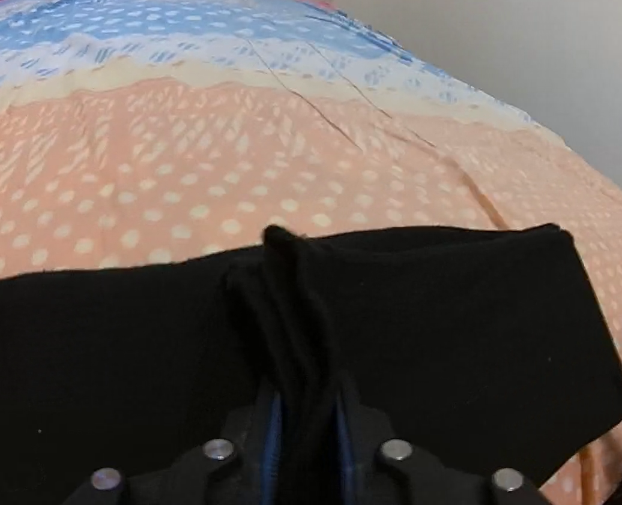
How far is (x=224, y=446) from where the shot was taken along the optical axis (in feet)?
0.235

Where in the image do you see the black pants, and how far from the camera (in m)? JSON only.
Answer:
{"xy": [436, 333], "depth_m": 0.147}

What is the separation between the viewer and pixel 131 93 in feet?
0.906

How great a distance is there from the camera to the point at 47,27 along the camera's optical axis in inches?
16.51

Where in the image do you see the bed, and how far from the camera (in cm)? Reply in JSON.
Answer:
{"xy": [196, 165], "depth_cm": 21.3}

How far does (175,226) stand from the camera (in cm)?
17.1

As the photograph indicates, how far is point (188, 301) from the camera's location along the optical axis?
4.81 inches

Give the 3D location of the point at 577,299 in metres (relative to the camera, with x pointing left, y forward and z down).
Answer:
(-0.171, 0.189, 0.026)

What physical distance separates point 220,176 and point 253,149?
4.5 cm

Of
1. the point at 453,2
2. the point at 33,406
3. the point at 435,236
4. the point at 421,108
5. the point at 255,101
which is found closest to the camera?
the point at 33,406

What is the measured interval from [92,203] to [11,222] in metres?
0.051

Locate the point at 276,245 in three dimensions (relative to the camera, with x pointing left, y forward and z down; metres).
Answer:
(0.013, 0.136, -0.003)

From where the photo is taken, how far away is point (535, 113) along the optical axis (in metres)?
1.218

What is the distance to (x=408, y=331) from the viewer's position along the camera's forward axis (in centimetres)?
14.3

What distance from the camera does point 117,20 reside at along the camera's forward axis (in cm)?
47.4

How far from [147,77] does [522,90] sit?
148.4 cm

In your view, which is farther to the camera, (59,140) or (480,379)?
(59,140)

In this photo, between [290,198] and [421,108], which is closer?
[290,198]

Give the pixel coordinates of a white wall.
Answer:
[586,27]

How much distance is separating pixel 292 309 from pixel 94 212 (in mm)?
122
